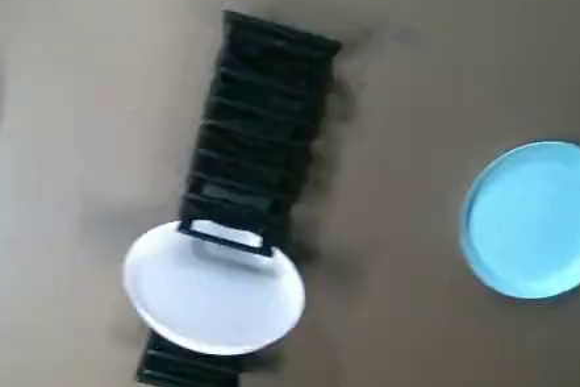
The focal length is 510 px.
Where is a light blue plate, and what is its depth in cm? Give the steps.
Location: (541, 213)
Opposite edges: (541, 142), (541, 298)
Apparent span = 298 - 142 = 156 px
Actual span ≈ 18.4 cm
Depth = focal length * actual span / apparent span = 510 * 18.4 / 156 = 60.2 cm
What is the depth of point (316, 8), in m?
0.552
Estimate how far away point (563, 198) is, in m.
0.591
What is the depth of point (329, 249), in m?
0.607
